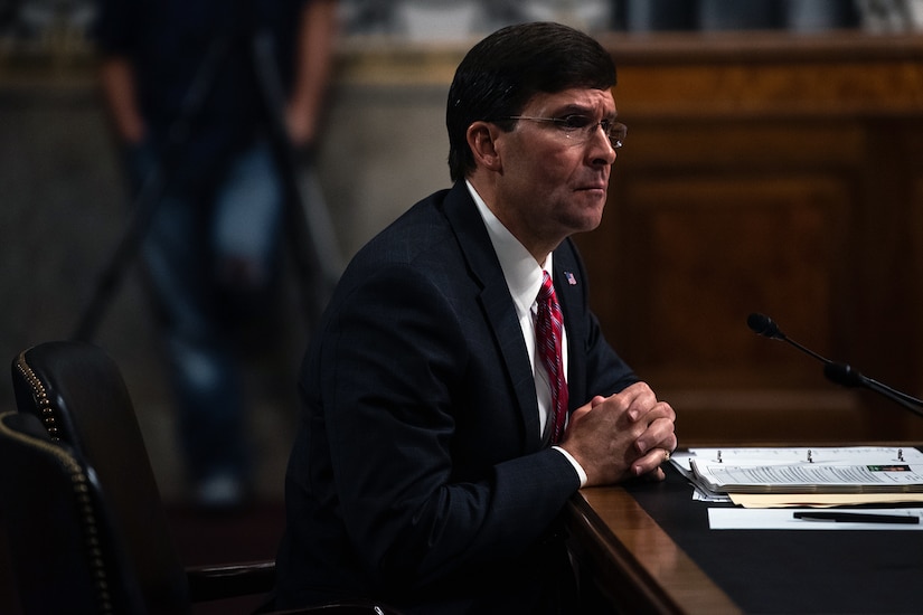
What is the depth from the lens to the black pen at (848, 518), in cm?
575.0
